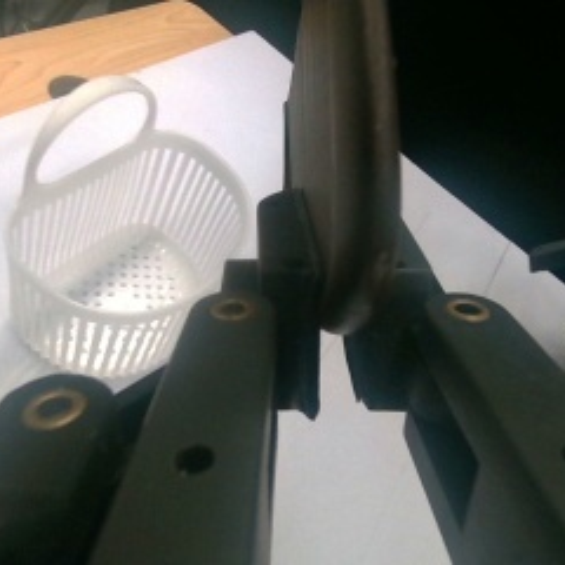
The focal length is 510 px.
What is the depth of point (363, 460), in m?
0.347
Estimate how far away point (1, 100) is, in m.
0.412
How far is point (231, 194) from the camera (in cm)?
31.3
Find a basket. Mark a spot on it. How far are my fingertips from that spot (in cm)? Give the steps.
Where the fingertips would meet: at (309, 260), depth: about 10.8 cm
Basket: at (125, 231), depth: about 35.8 cm
Ahead = object depth - fingertip depth = 35.8 - 10.8 = 25.0 cm
Right of the fingertips: about -11.8 cm
Down from the fingertips: about -3.1 cm
Distance = sqrt(ahead^2 + right^2 + down^2) = sqrt(25.0^2 + (-11.8)^2 + (-3.1)^2) = 27.8 cm
